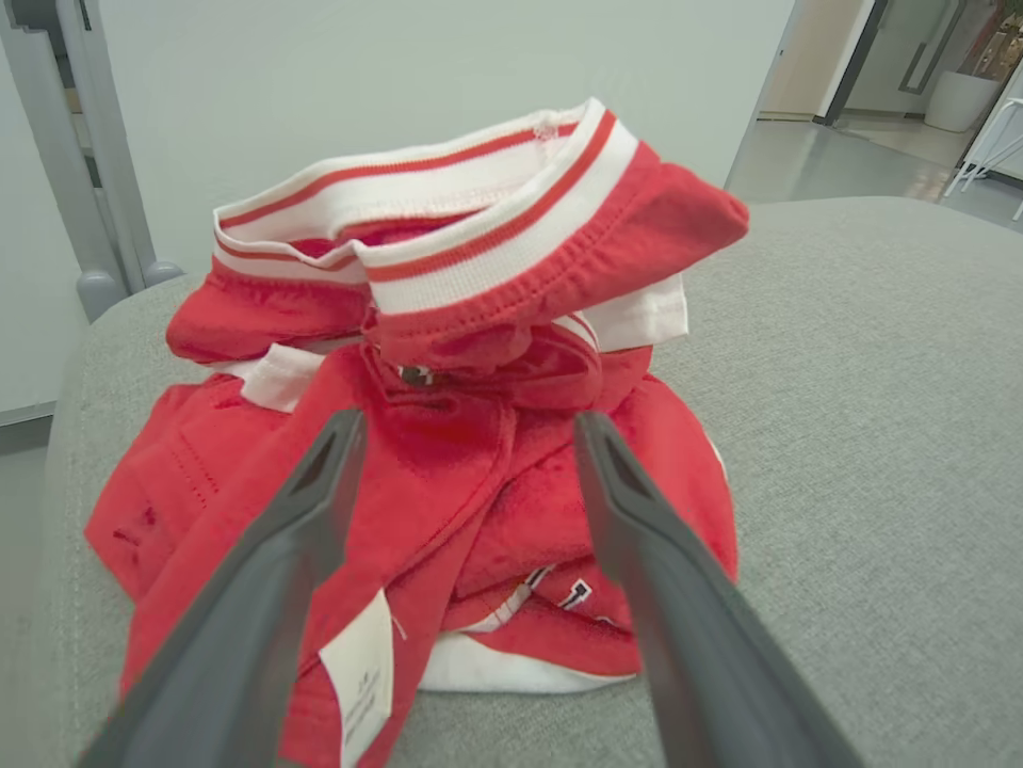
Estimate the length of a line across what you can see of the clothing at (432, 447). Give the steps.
Physical size ≈ 16.2 cm
Edge pixels: (367, 155), (488, 692)
Size in pixels = √((488 − 367)² + (692 − 155)²) = 550 px
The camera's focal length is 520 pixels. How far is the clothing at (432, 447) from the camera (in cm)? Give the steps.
Depth = focal length × physical size ÷ size in pixels = 520 × 16.2 ÷ 550 = 15.3 cm
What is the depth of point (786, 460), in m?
0.250
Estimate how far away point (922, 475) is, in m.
0.246
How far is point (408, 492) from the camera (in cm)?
15.1
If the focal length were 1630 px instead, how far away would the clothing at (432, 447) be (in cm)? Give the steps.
Depth = focal length × physical size ÷ size in pixels = 1630 × 16.2 ÷ 550 = 48.0 cm
